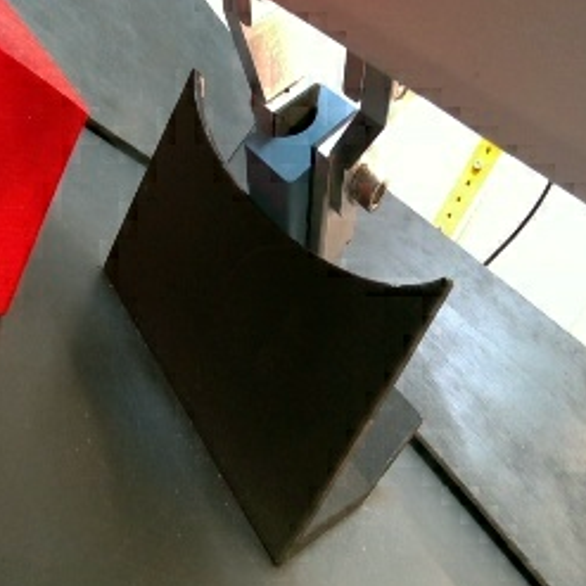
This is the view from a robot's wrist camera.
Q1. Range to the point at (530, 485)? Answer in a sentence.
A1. The point at (530, 485) lies at roughly 286 millimetres from the camera.

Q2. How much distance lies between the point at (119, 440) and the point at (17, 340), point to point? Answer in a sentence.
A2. Measured point to point, the point at (119, 440) and the point at (17, 340) are 34 millimetres apart.

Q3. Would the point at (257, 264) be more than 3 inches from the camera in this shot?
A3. Yes.

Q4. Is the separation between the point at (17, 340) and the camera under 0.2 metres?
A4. Yes.

